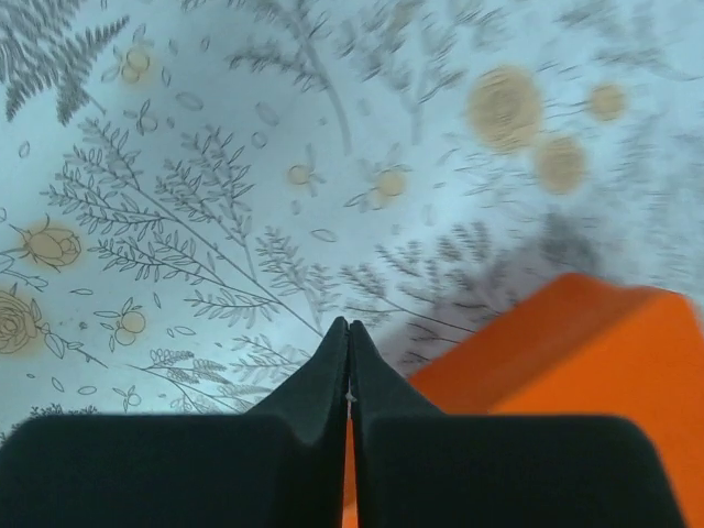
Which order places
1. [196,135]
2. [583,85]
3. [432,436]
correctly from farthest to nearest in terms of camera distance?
[583,85] > [196,135] > [432,436]

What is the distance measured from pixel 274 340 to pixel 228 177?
7.7 centimetres

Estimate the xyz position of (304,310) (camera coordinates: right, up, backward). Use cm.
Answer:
(-2.2, -2.2, -22.2)

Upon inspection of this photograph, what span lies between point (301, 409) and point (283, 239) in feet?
0.467

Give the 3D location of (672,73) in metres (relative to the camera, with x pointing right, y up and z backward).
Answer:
(0.164, 0.098, -0.238)

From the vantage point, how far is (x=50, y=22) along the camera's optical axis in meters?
0.184

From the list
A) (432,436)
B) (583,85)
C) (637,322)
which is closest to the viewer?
(432,436)

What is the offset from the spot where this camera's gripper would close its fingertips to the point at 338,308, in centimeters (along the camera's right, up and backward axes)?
(-0.6, -0.1, -7.6)

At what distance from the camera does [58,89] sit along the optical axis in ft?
0.616

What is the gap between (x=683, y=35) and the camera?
0.236 m

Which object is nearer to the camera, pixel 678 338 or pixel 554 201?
pixel 678 338

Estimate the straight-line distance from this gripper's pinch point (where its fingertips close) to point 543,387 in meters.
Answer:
0.084

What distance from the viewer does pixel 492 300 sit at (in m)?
0.240

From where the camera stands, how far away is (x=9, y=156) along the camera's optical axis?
0.619 ft

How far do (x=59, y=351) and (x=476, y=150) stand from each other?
0.209 metres

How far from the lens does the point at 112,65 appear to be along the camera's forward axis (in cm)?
19.0

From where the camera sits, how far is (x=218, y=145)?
0.665 feet

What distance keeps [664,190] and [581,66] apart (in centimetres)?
8.3

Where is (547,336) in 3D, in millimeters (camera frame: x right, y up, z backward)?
(86, -32, -205)

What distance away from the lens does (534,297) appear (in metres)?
0.242

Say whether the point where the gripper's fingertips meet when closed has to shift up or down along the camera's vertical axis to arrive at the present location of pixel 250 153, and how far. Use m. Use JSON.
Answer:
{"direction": "up", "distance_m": 0.068}

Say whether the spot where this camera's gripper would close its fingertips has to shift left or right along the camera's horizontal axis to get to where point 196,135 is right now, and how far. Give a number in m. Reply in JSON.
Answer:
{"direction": "left", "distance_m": 0.065}

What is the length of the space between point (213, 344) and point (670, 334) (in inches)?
7.51

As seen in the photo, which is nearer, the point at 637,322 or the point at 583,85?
the point at 637,322

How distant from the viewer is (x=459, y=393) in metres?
0.204

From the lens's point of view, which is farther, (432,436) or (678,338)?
(678,338)

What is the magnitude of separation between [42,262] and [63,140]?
2.02 inches
